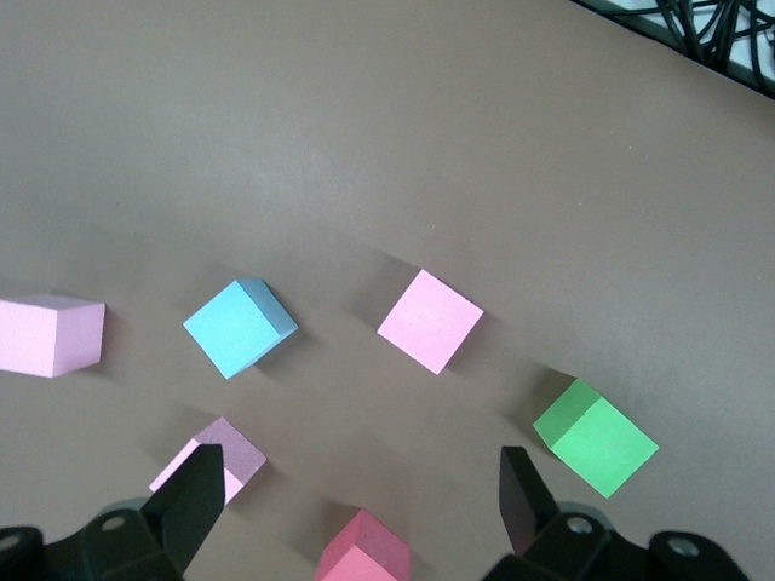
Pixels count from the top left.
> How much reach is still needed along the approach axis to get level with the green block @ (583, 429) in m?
Roughly 0.204 m
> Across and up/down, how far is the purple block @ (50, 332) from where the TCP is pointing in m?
0.281 m to the left, 0.011 m up
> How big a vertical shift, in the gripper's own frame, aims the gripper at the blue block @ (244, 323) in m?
0.020 m up
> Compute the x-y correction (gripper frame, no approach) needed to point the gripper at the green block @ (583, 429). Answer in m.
0.163 m to the right, 0.062 m down
